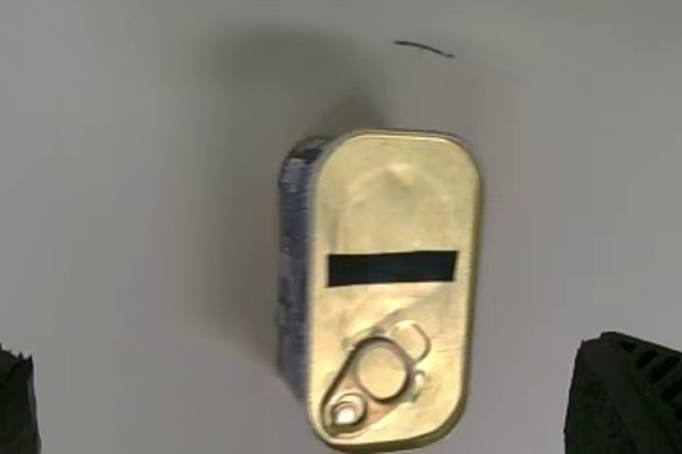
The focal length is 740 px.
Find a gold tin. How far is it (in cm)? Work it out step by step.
Pixel: (396, 196)
Edges: (387, 450), (394, 133)
Size in pixels = √((394 − 387)² + (450 − 133)²) = 317 px
Physical size ≈ 9.6 cm
Distance = focal length × physical size / size in pixels = 740 × 9.6 / 317 = 22.4 cm
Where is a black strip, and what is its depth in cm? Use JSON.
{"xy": [430, 266], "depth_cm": 21.9}
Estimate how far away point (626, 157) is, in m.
0.30
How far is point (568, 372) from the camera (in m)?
0.31
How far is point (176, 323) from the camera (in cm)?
25.0
